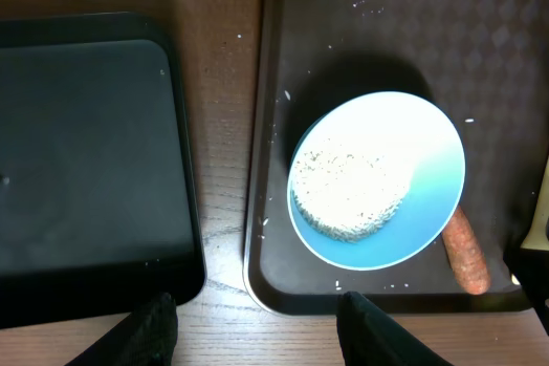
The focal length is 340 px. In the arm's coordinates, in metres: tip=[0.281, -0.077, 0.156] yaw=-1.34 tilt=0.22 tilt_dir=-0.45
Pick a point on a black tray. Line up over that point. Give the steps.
Black tray: pixel (59, 229)
Going straight down, the gripper lands at: (222, 171)
Gap right in the image: about -0.121 m
Gap up in the image: about -0.041 m
Image right, in the arm's axes = (cos(yaw), sin(yaw)) = (cos(-1.34), sin(-1.34)) = (0.229, -0.973)
Image up, in the arm's axes = (-sin(yaw), cos(yaw)) = (0.973, 0.229)
Move = gap right * image right + gap up * image up = -0.121 * (0.229, -0.973) + (-0.041) * (0.973, 0.229) = (-0.068, 0.108) m
New position = tip + move = (0.281, -0.077) + (-0.068, 0.108) = (0.213, 0.031) m
Distance to move = sqrt((-0.068)^2 + 0.108^2) = 0.128 m
Lined up before moving (within 0.02 m)? 0.128 >= 0.02, so no
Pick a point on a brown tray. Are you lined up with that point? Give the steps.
Brown tray: pixel (478, 56)
Going straight down, the gripper lands at: (222, 171)
Gap right in the image: about 0.187 m
Gap up in the image: about 0.084 m
Image right, in the arm's axes = (cos(yaw), sin(yaw)) = (cos(-1.34), sin(-1.34)) = (0.229, -0.973)
Image up, in the arm's axes = (-sin(yaw), cos(yaw)) = (0.973, 0.229)
Move = gap right * image right + gap up * image up = 0.187 * (0.229, -0.973) + 0.084 * (0.973, 0.229) = (0.125, -0.163) m
New position = tip + move = (0.281, -0.077) + (0.125, -0.163) = (0.406, -0.240) m
Distance to move = sqrt(0.125^2 + (-0.163)^2) = 0.205 m
Lined up (within 0.02 m)? 0.205 >= 0.02, so no
